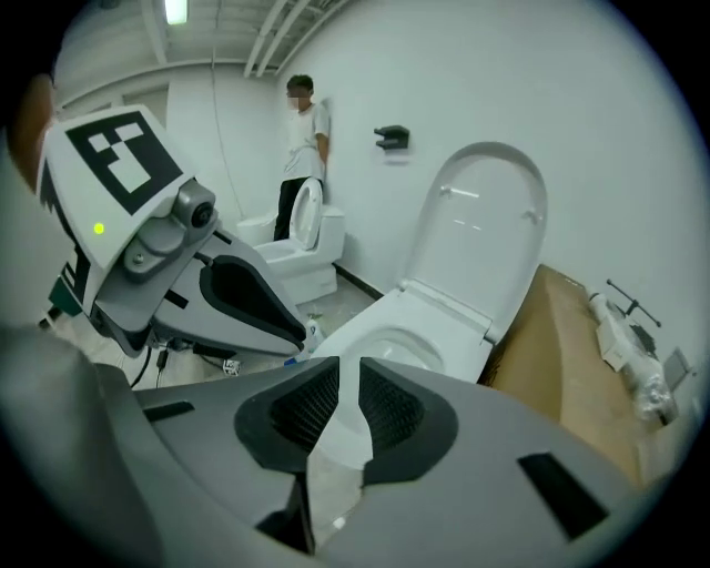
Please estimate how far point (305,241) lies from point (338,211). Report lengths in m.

0.299 meters

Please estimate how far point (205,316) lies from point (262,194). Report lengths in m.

2.920 meters

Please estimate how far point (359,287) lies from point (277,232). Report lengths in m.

0.980 meters

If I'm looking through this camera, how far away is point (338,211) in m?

1.077 meters

